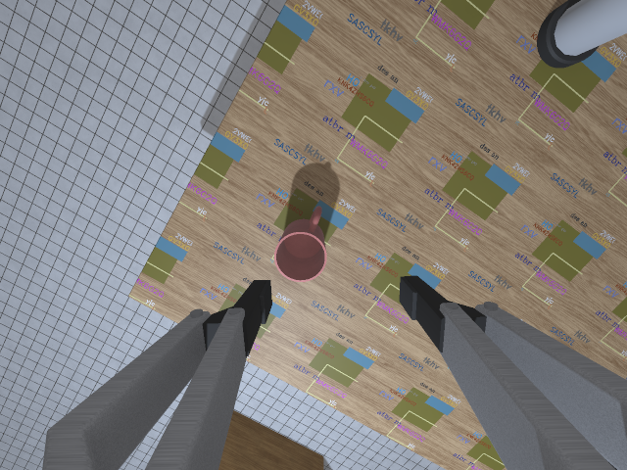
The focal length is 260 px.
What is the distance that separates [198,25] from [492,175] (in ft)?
3.717

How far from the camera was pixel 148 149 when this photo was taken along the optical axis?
107.4cm

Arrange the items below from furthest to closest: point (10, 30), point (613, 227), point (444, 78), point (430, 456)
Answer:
1. point (10, 30)
2. point (430, 456)
3. point (613, 227)
4. point (444, 78)

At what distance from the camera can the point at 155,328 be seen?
1.266 m

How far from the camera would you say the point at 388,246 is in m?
0.493

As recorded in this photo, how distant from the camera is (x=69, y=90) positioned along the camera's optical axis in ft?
3.356

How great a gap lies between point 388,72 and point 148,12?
107.0 centimetres

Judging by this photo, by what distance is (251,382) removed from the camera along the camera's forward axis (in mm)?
1337

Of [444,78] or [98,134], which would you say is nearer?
[444,78]

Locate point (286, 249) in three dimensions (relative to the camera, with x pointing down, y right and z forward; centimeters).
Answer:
(2.7, -5.1, 48.7)

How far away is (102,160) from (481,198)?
135.9cm

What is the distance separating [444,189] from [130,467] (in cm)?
214.2

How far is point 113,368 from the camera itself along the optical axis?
1.319 metres

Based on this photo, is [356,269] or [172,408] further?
[172,408]

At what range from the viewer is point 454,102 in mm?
435

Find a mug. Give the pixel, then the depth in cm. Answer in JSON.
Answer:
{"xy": [302, 250], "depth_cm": 49.0}

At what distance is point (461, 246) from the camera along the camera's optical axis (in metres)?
0.493

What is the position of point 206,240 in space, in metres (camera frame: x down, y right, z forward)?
(0.010, -0.203, 0.490)
